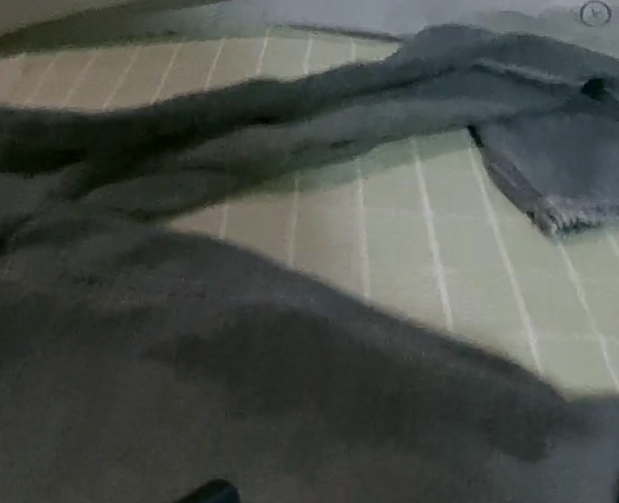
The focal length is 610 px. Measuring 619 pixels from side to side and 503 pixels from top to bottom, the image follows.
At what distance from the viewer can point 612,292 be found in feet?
0.965

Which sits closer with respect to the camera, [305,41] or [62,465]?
[62,465]

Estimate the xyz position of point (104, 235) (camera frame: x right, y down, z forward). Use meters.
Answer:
(-0.100, -0.010, 0.284)

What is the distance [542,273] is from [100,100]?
0.338 metres

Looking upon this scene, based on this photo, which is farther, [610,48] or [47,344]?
[610,48]

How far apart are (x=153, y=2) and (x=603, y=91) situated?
38.3 cm

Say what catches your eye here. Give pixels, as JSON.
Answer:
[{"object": "jeans", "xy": [175, 382]}]

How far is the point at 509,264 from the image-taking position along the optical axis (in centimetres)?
30.8

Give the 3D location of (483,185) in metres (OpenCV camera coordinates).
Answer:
(0.105, -0.042, 0.362)

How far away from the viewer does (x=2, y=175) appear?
29.6 cm

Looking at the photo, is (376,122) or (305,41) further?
(305,41)

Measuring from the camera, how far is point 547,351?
0.262 meters

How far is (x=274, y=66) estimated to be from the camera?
48.0 cm

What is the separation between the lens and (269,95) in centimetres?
32.0

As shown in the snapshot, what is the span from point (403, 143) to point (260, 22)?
8.52 inches

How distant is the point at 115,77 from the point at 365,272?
0.969 ft

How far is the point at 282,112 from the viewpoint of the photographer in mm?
329

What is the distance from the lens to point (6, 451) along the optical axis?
205 millimetres
